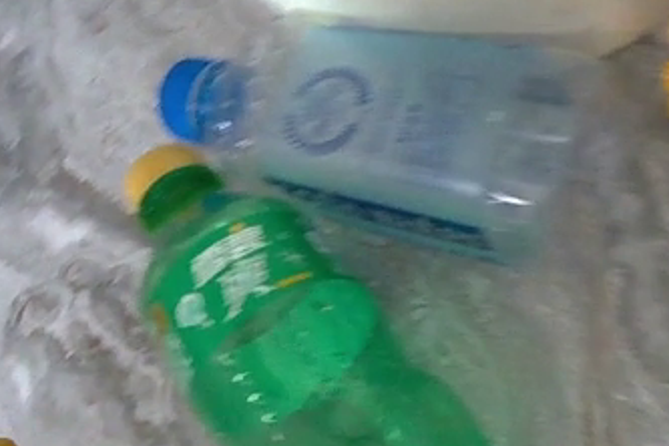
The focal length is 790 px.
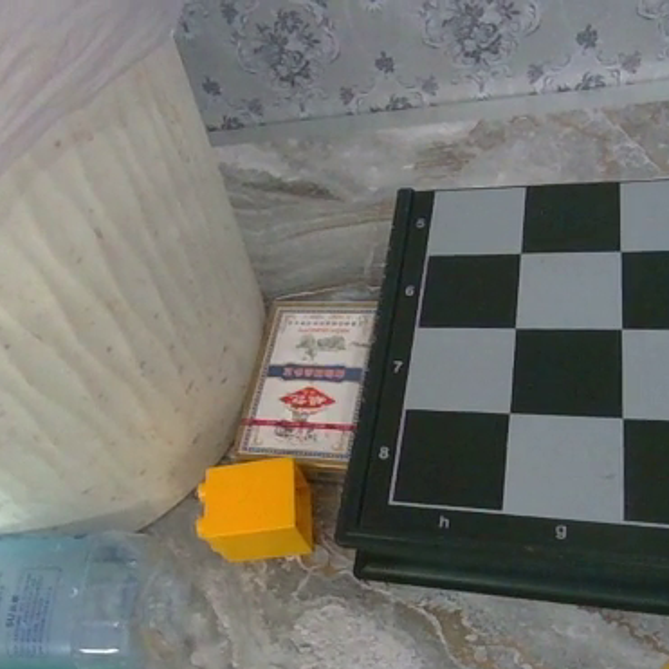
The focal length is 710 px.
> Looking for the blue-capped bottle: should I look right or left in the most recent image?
left
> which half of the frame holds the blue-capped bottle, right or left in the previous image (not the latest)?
right
